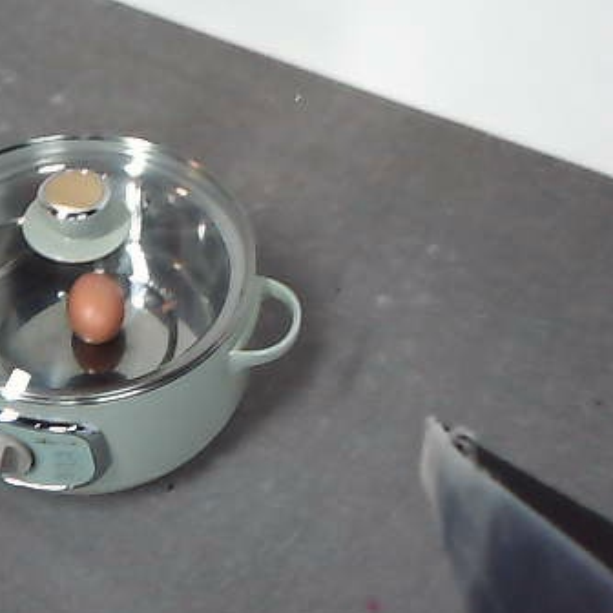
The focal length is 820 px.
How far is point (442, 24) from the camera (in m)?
0.82
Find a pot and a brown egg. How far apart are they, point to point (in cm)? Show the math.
Pot: pixel (51, 411), depth ≈ 48.4 cm
Brown egg: pixel (95, 311), depth ≈ 58.0 cm
Offset in the image plane ≈ 5.8 cm
Depth offset = 58.0 − 48.4 = 9.6 cm
Straight-line distance = √(offset in the image plane² + depth offset²) = √(5.8² + 9.6²) = 11.2 cm
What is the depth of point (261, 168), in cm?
81.1
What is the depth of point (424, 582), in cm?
55.4
